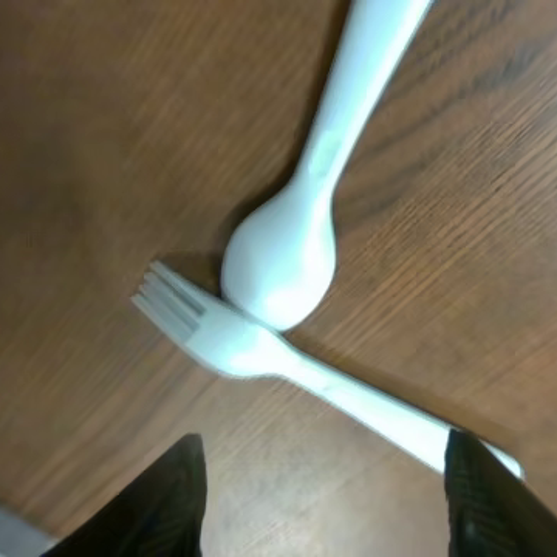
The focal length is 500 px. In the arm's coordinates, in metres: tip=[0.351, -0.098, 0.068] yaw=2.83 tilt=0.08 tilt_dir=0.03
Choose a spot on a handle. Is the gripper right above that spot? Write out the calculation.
Handle: pixel (356, 61)
Spot straight below the gripper: (332, 284)
Error right in the picture ≈ 0.005 m
Error up in the picture ≈ 0.066 m
Picture right, in the arm's axes = (cos(yaw), sin(yaw)) = (cos(2.83), sin(2.83)) = (-0.952, 0.307)
Picture up, in the arm's axes = (-sin(yaw), cos(yaw)) = (-0.307, -0.952)
Move = error right × picture right + error up × picture up = 0.005 × (-0.952, 0.307) + 0.066 × (-0.307, -0.952) = (-0.025, -0.061) m
Target = tip + move = (0.351, -0.098) + (-0.025, -0.061) = (0.326, -0.159) m
Distance to move = √((-0.025)² + (-0.061)²) = 0.066 m
Lined up (within 0.02 m)? 0.066 ≥ 0.02, so no
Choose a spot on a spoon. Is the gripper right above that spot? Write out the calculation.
Spoon: pixel (277, 268)
Spot straight below the gripper: (332, 284)
Error right in the picture ≈ -0.016 m
Error up in the picture ≈ 0.007 m
Picture right, in the arm's axes = (cos(yaw), sin(yaw)) = (cos(2.83), sin(2.83)) = (-0.952, 0.307)
Picture up, in the arm's axes = (-sin(yaw), cos(yaw)) = (-0.307, -0.952)
Move = error right × picture right + error up × picture up = -0.016 × (-0.952, 0.307) + 0.007 × (-0.307, -0.952) = (0.013, -0.012) m
Target = tip + move = (0.351, -0.098) + (0.013, -0.012) = (0.364, -0.110) m
Distance to move = √(0.013² + (-0.012)²) = 0.018 m
Lined up (within 0.02 m)? 0.018 < 0.02, so yes
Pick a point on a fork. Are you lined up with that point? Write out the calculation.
Fork: pixel (226, 341)
Spot straight below the gripper: (332, 284)
Error right in the picture ≈ -0.034 m
Error up in the picture ≈ -0.019 m
Picture right, in the arm's axes = (cos(yaw), sin(yaw)) = (cos(2.83), sin(2.83)) = (-0.952, 0.307)
Picture up, in the arm's axes = (-sin(yaw), cos(yaw)) = (-0.307, -0.952)
Move = error right × picture right + error up × picture up = -0.034 × (-0.952, 0.307) + (-0.019) × (-0.307, -0.952) = (0.038, 0.008) m
Target = tip + move = (0.351, -0.098) + (0.038, 0.008) = (0.389, -0.090) m
Distance to move = √(0.038² + 0.008²) = 0.039 m
Lined up (within 0.02 m)? 0.039 ≥ 0.02, so no
